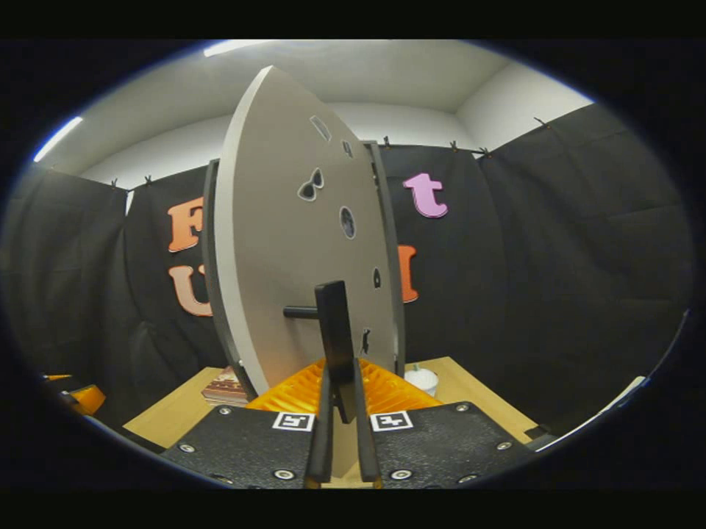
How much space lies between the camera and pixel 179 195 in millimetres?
523

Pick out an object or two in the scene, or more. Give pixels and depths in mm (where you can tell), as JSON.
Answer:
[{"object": "cabinet door", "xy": [281, 242]}, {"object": "door handle", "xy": [335, 345], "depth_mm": 115}, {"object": "table", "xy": [178, 411]}]

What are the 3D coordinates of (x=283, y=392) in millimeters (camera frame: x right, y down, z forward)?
(-33, 70, 87)

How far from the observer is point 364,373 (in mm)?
112

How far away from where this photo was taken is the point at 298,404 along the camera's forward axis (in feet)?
0.251

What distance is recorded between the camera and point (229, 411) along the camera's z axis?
57mm

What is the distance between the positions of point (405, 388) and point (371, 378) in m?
0.021

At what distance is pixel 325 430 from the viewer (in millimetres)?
56

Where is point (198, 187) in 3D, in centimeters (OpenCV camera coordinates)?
(-50.7, -31.1, 55.8)

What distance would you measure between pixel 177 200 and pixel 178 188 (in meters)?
0.050

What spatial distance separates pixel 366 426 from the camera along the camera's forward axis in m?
0.059

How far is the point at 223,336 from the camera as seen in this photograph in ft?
0.649

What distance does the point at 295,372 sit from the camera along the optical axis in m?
0.116

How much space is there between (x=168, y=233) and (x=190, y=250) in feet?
0.383

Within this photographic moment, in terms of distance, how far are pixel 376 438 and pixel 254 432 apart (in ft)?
0.135
